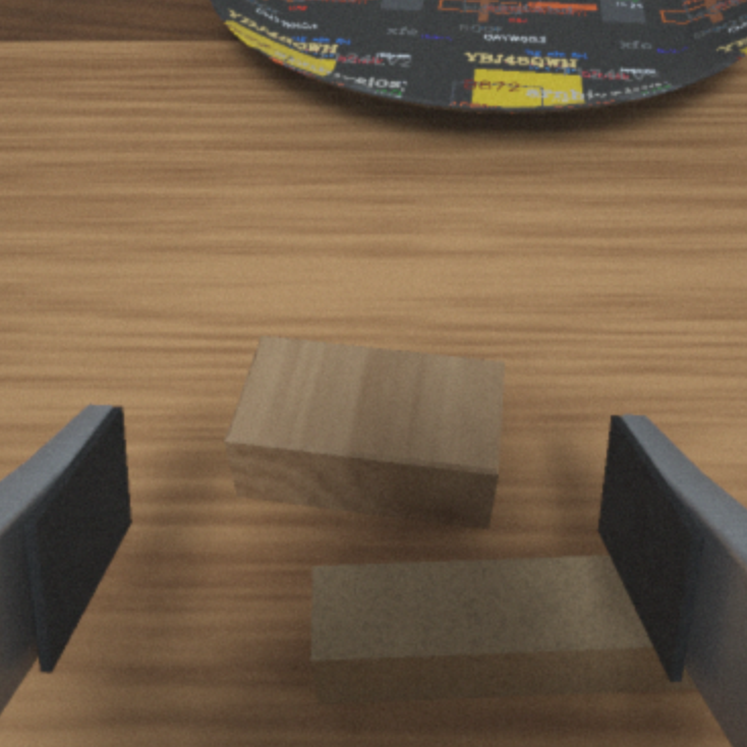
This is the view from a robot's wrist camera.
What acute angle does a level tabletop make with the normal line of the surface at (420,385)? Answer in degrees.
90
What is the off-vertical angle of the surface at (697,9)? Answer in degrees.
64
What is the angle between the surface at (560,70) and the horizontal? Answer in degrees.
0
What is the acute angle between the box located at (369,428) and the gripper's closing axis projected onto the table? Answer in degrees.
8
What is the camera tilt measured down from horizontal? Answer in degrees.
49
